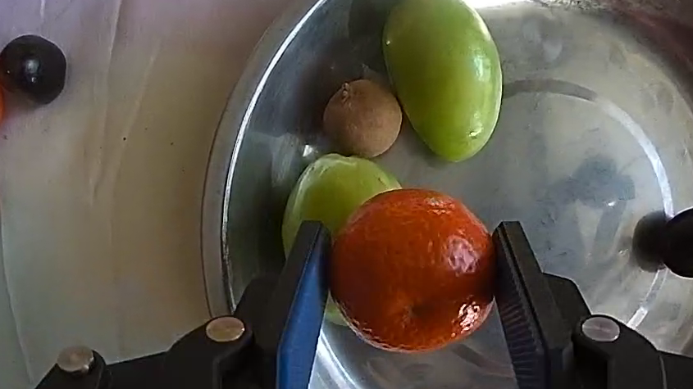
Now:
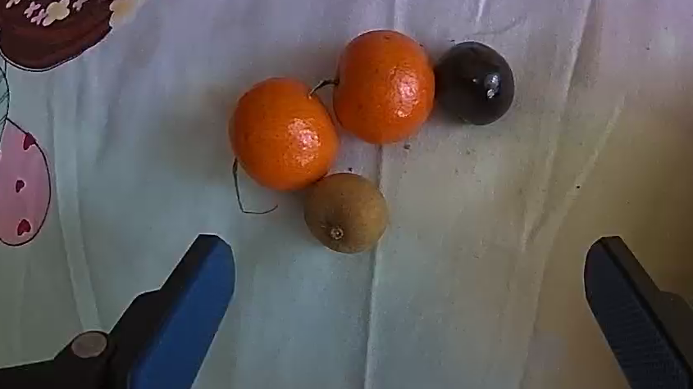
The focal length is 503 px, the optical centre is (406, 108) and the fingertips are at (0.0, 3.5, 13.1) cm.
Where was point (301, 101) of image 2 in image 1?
out of view
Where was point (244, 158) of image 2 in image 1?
out of view
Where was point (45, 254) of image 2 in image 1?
out of view
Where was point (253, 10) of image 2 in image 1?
out of view
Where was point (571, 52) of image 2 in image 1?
[113, 14]
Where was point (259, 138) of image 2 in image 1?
out of view
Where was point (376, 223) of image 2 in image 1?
out of view
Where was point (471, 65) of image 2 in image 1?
[13, 60]
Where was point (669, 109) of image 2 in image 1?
[205, 40]
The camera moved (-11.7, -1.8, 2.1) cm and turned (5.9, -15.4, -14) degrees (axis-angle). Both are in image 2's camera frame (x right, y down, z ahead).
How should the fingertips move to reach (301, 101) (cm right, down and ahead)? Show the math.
Same point in image 1: out of view, so can't triangulate
Depth by eye ≈ 15.2 cm
Right of the camera = (x - centre x) * depth / focal length = (301 - 406) * 15.2 / 503 = -3.2 cm
Down from the camera = (y - centre y) * depth / focal length = (101 - 108) * 15.2 / 503 = -0.2 cm
Offset = (right, down, depth) - fingertips = (-3.2, -0.2, 15.2) - (0.0, 3.5, 13.1) = (-3.2, -3.7, 2.1) cm
If I closed now, would that point be between the fingertips? no
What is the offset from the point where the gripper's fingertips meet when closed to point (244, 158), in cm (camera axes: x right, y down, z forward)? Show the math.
Same point in image 1: out of view, so can't triangulate
Depth by eye ≈ 15.0 cm
Right of the camera ≈ -5.0 cm
Down from the camera ≈ 1.6 cm
Offset = (right, down, depth) - fingertips = (-5.0, 1.6, 15.0) - (0.0, 3.5, 13.1) = (-5.0, -1.9, 1.9) cm
If I closed now, would that point be between the fingertips? no
